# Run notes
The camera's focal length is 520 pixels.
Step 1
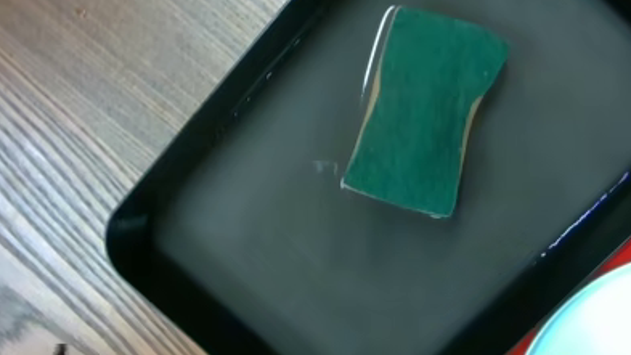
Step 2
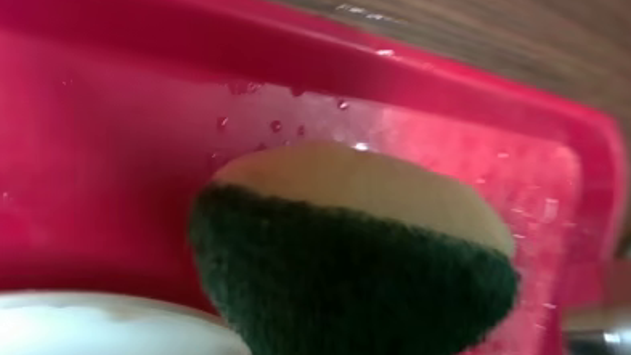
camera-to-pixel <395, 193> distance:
8 centimeters
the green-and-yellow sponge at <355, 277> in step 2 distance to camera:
7 centimeters
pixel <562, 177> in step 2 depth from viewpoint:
23 centimeters
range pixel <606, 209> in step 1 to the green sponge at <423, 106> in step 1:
11 centimeters
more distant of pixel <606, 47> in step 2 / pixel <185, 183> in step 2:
pixel <606, 47> in step 2
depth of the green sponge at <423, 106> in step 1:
25 centimeters
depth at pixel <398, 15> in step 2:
15 centimeters
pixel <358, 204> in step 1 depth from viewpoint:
28 centimeters
